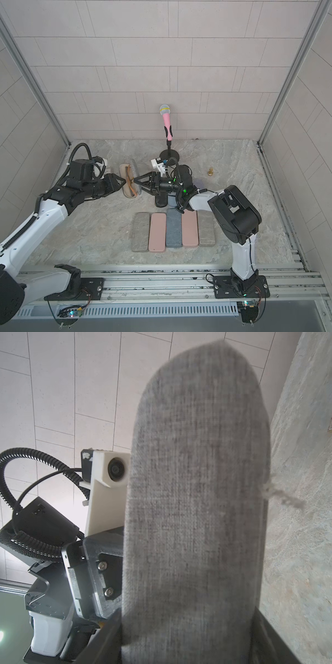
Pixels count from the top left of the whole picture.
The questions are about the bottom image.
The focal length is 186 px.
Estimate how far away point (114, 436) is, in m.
0.592
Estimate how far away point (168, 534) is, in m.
0.068
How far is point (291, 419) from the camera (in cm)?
40.9
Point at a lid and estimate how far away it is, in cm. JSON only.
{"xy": [196, 476], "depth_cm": 6.4}
